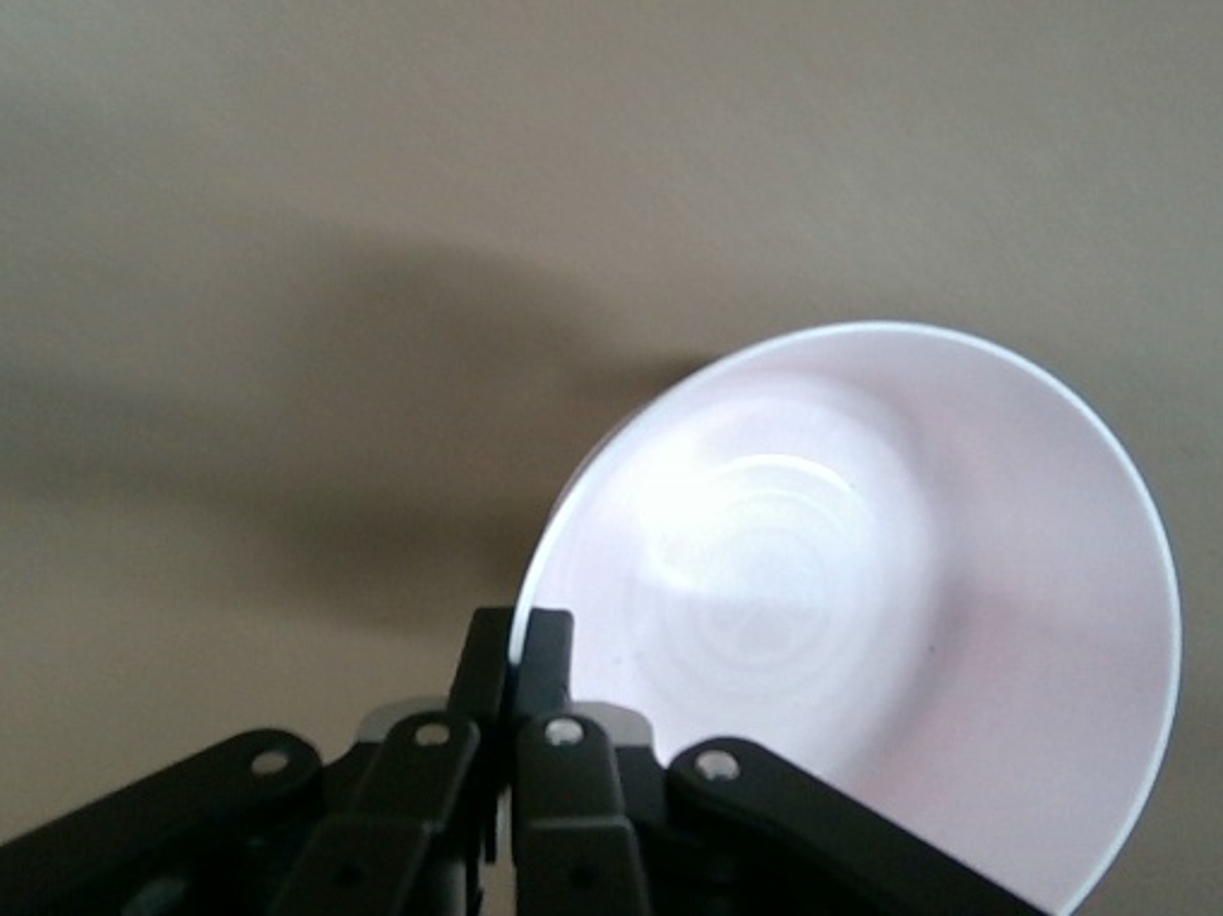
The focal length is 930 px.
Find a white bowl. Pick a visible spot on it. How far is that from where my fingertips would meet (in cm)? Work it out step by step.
Where the fingertips would meet: at (520, 701), depth ≈ 16.4 cm
White bowl: at (868, 554), depth ≈ 21.1 cm
Forward = object depth − fingertip depth = 21.1 − 16.4 = 4.7 cm
Right of the fingertips ≈ 7.6 cm
Down from the fingertips ≈ -1.6 cm
Distance = √(forward² + right² + down²) = √(4.7² + 7.6² + (-1.6)²) = 9.1 cm
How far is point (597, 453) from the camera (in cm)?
17.8
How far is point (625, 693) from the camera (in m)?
0.205
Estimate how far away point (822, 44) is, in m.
0.285
